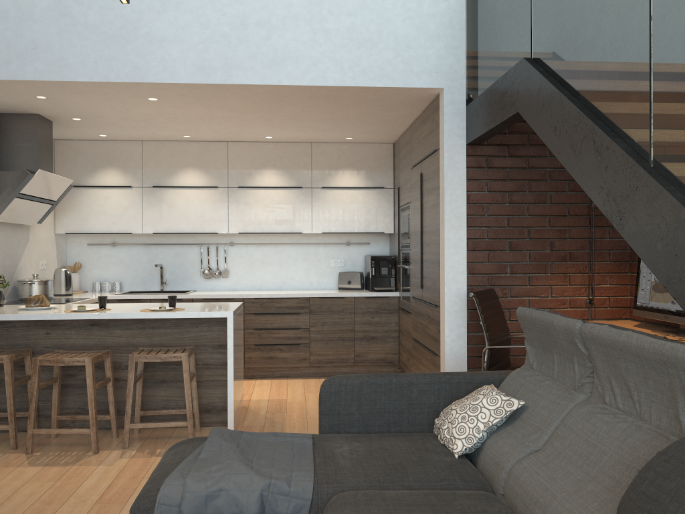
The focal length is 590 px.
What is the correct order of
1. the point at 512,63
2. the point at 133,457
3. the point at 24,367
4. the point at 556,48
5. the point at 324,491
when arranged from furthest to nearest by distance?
the point at 24,367 → the point at 133,457 → the point at 512,63 → the point at 556,48 → the point at 324,491

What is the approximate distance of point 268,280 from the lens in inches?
254

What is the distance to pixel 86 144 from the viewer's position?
19.6 feet

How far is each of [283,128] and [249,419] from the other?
8.64 ft

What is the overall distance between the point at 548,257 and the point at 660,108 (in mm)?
2288

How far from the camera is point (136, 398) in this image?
161 inches

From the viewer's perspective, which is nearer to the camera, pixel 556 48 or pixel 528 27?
pixel 556 48

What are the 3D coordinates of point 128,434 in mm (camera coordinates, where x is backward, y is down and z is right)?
(-3794, 1136, -1371)

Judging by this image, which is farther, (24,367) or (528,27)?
(24,367)

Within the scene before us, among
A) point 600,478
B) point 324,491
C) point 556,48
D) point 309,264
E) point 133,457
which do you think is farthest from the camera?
point 309,264

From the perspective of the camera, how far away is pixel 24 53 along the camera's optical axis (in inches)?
155

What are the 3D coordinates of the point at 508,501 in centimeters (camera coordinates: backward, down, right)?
(-213, 88, 60)

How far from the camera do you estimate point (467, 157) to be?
4.18 metres

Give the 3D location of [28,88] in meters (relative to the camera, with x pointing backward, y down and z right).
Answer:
(-4.13, -1.17, -2.19)

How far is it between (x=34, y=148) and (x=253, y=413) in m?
2.80

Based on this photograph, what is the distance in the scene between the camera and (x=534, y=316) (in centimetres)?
262

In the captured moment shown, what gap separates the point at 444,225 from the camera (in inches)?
164

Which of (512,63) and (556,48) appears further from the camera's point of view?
(512,63)

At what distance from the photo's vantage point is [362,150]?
20.4 feet

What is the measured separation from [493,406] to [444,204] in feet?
6.33

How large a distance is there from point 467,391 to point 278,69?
251 centimetres

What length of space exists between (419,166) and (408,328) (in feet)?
5.00

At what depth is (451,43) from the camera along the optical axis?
13.7 feet
